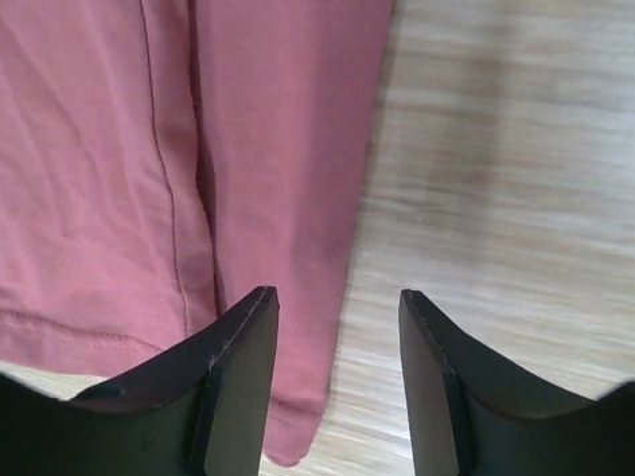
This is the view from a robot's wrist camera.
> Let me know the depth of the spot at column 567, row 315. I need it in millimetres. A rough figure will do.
157 millimetres.
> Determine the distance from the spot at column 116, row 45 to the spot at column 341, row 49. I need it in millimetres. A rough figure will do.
73 millimetres.
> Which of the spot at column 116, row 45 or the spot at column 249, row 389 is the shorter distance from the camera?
The spot at column 249, row 389.
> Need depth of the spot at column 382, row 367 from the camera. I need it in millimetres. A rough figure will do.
192 millimetres.
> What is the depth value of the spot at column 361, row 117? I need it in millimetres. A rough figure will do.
150 millimetres.
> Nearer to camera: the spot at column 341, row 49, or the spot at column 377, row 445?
The spot at column 341, row 49.
